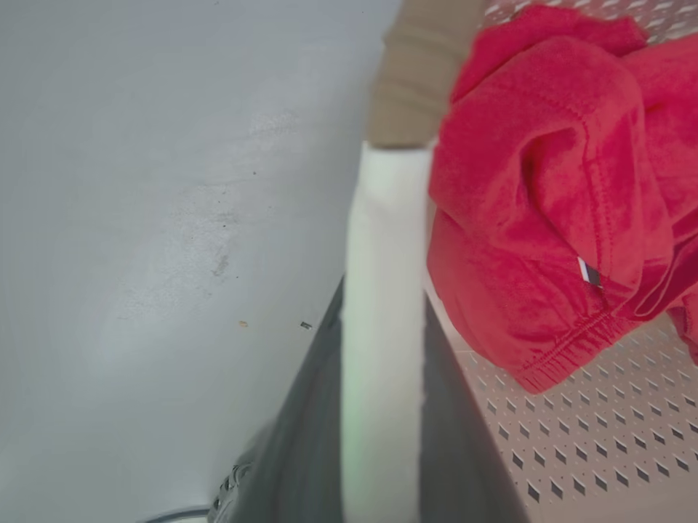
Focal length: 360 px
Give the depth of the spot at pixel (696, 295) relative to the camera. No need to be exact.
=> 16 centimeters.
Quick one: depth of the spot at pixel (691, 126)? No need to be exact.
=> 13 centimeters.
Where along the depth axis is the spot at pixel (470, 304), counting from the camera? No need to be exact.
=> 20 centimeters.
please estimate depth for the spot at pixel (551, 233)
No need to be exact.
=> 15 centimeters.
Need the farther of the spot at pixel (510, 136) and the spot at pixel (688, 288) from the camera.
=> The spot at pixel (688, 288).
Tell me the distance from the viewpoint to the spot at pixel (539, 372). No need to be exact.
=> 20 centimeters.
